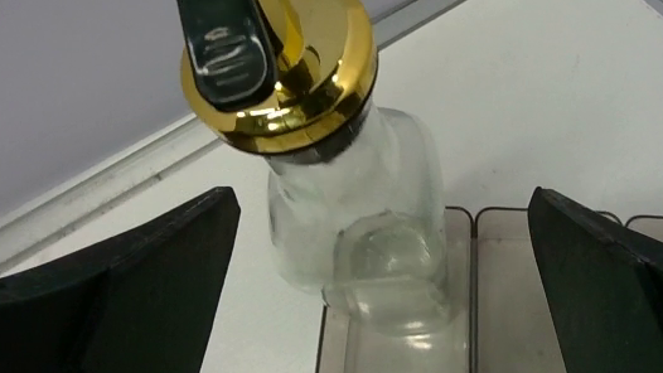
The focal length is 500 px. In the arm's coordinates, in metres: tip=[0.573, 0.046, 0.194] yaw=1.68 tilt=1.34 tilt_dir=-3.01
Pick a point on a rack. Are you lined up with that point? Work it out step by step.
Rack: at (473, 358)
Where the gripper would land if lowered vertically: (380, 198)
Gap right in the image ≈ 0.029 m
Gap up in the image ≈ -0.035 m
Image right, in the arm's axes = (cos(yaw), sin(yaw)) = (cos(1.68), sin(1.68)) = (-0.109, 0.994)
Image up, in the arm's axes = (-sin(yaw), cos(yaw)) = (-0.994, -0.109)
Move = gap right × image right + gap up × image up = 0.029 × (-0.109, 0.994) + (-0.035) × (-0.994, -0.109) = (0.032, 0.033) m
Goal = tip + move = (0.573, 0.046) + (0.032, 0.033) = (0.605, 0.079) m
Distance to move = √(0.032² + 0.033²) = 0.046 m
Lined up (within 0.02 m)? 0.046 ≥ 0.02, so no
